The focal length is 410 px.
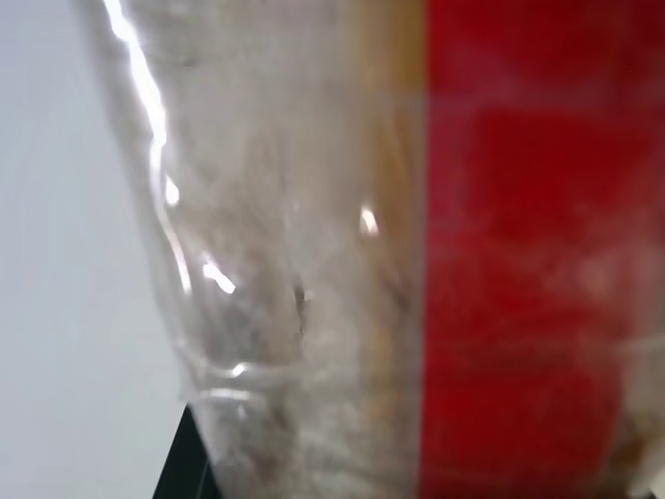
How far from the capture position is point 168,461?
8.0 centimetres
